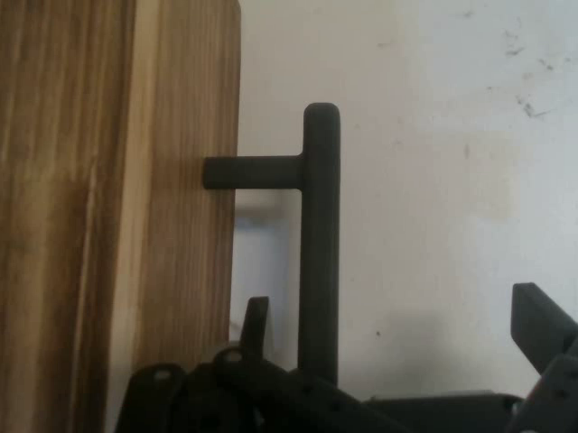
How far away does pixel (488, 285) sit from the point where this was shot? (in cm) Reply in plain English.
The distance between the lens and pixel (488, 285) is 25.8 cm.

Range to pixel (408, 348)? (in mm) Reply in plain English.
Looking through the camera, pixel (408, 348) is about 259 mm away.

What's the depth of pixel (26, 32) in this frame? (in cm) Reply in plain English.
The distance between the lens and pixel (26, 32) is 16.0 cm.

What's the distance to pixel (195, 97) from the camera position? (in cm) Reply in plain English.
Relative to the camera, pixel (195, 97) sits at a depth of 21.2 cm.

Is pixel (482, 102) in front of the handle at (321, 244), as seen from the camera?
no

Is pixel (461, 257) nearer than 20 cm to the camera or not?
no

